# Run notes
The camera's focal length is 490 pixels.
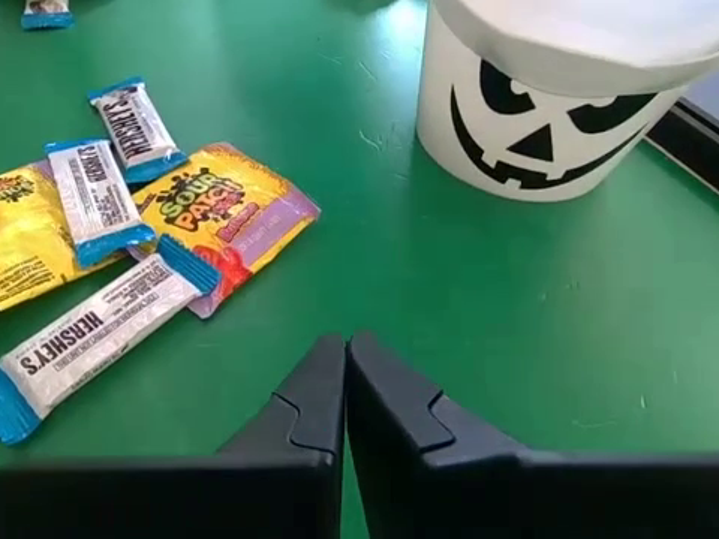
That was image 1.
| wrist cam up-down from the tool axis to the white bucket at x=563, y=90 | 0.056 metres up |
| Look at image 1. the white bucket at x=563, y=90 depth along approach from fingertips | 0.112 metres |
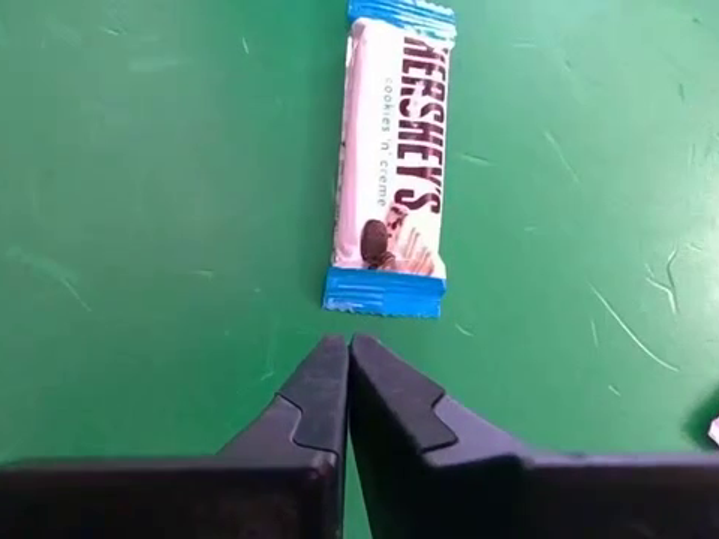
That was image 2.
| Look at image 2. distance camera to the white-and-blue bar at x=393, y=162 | 0.130 metres |
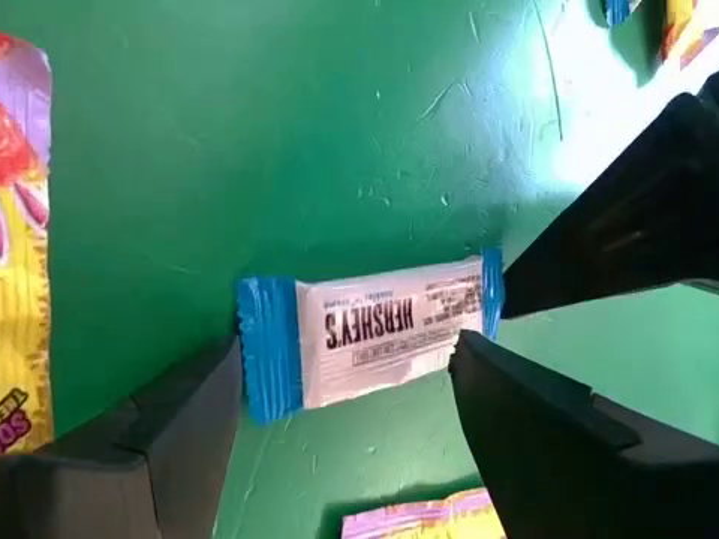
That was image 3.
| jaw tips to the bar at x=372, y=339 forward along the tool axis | 0.016 metres |
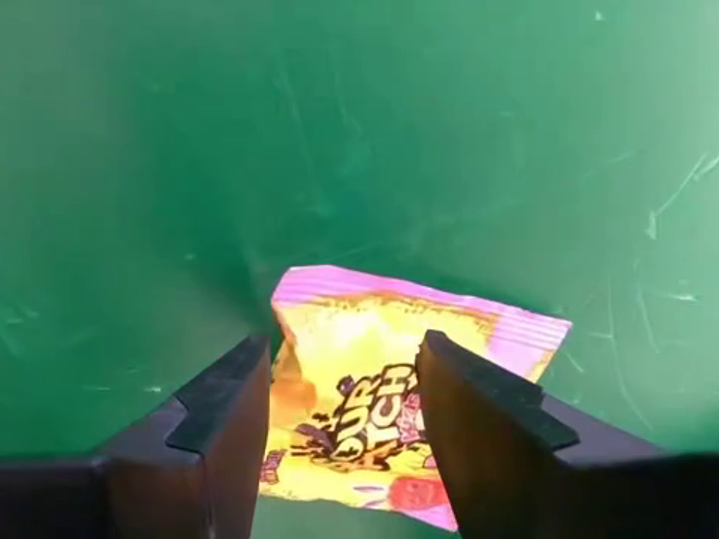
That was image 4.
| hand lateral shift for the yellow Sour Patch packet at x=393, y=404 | 0.012 metres to the right |
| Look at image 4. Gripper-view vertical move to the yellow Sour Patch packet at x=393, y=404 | down |
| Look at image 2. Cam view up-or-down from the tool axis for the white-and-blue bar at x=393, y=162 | up |
